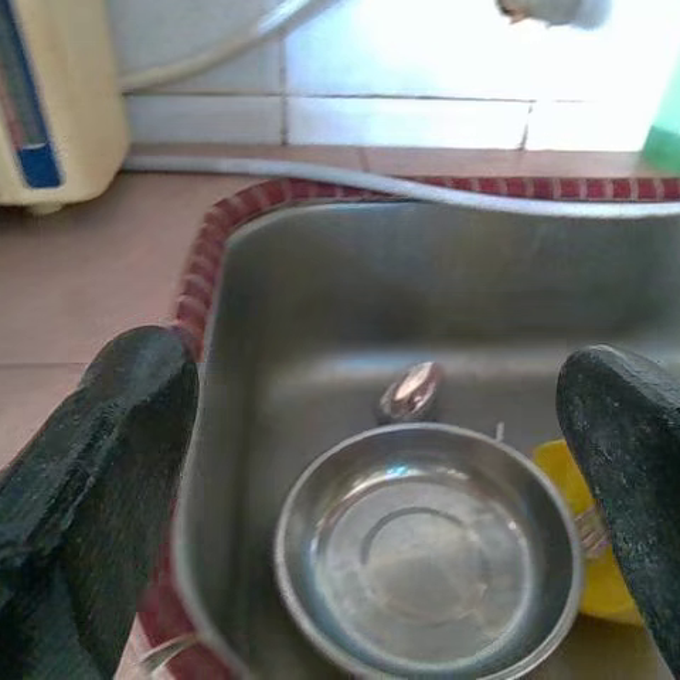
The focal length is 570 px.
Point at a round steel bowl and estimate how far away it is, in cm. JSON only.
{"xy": [418, 553], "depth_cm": 33.8}
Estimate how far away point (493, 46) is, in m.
0.417
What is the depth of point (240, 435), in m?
0.350
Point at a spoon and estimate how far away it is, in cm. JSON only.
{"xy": [410, 390], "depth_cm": 42.2}
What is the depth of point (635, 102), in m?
0.452
